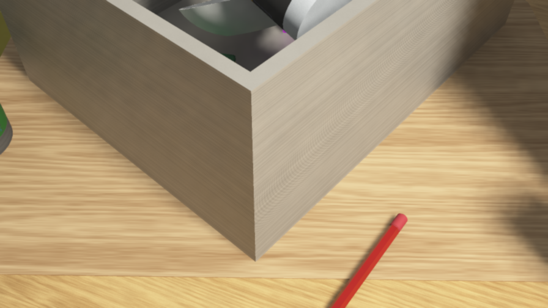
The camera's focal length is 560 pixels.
[request] The surface at column 441, row 11 is how far from the bowl located at column 227, row 16? Give it in millimetres. Leave out the unit.
[reply] 176
[request] The surface at column 359, row 19 is how far from the surface at column 359, row 265? Give it in millimetres. Leave out the unit.
[reply] 180
[request] The surface at column 299, row 202 is how far from the surface at column 158, row 155? Give it in millimetres. Leave out the unit.
[reply] 112
[request] The surface at column 19, row 74 is how far from the surface at column 196, row 62? Give it in millimetres. Leave out the unit.
[reply] 319
[request] Which would the camera see as farther away: the surface at column 359, row 265 or the bowl located at column 227, row 16?
[reply] bowl located at column 227, row 16
[request] Depth-wise, which is further back, the surface at column 359, row 19 or the surface at column 441, row 11?
[reply] surface at column 441, row 11
